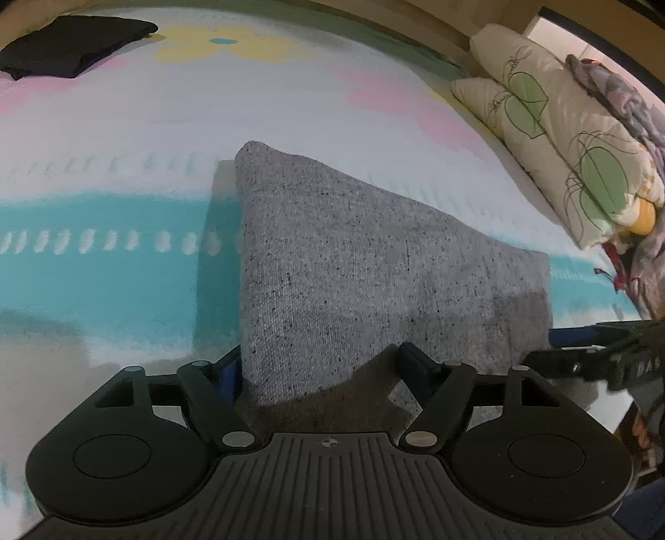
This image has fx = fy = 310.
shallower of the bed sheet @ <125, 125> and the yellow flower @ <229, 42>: The bed sheet
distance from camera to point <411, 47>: 0.896 metres
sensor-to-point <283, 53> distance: 0.430 metres
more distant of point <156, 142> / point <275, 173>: Point <156, 142>
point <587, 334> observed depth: 0.205 metres
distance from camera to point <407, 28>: 0.836 metres
